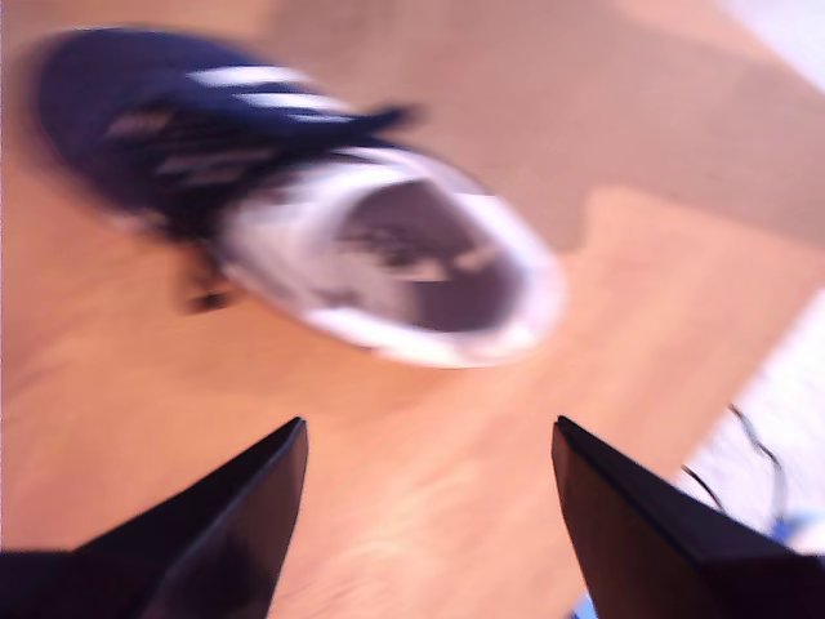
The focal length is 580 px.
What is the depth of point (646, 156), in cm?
30.6
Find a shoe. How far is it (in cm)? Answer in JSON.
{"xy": [298, 194], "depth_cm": 20.9}
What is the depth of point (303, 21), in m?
0.305
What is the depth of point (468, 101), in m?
0.304
